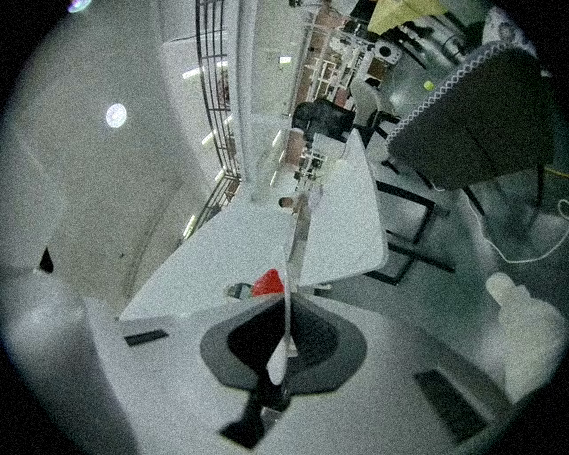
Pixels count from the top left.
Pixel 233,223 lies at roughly 250 centimetres from the camera.
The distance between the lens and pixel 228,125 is 330 centimetres.
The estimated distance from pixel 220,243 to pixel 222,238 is 11 centimetres.
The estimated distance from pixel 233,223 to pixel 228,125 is 320 centimetres.
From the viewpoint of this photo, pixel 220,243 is 229 centimetres away.
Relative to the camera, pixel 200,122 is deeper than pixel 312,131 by 310 centimetres.
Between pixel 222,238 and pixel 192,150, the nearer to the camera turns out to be pixel 222,238.
